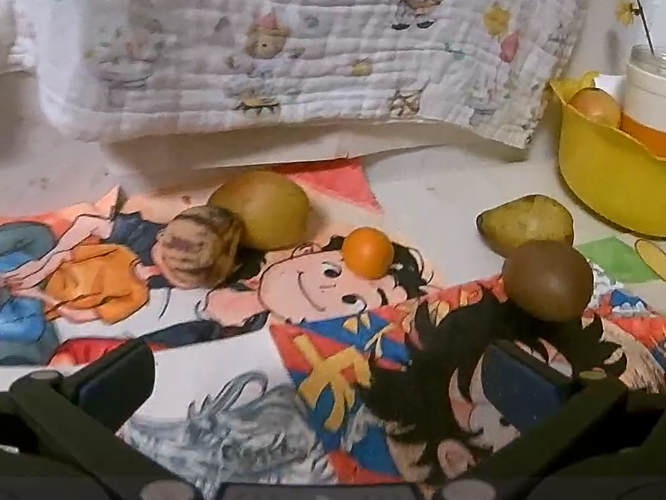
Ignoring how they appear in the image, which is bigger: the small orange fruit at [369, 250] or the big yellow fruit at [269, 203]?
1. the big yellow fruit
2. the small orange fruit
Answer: 1
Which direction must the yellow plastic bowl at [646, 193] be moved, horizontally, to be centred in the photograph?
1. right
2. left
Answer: 2
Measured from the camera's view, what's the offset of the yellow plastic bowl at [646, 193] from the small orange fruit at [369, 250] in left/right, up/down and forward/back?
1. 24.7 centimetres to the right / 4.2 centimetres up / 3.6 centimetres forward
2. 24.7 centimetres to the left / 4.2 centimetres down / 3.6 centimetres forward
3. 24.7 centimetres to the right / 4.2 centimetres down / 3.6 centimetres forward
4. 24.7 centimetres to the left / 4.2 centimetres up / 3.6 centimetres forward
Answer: 1
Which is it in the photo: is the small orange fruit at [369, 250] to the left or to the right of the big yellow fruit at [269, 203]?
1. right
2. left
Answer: 1
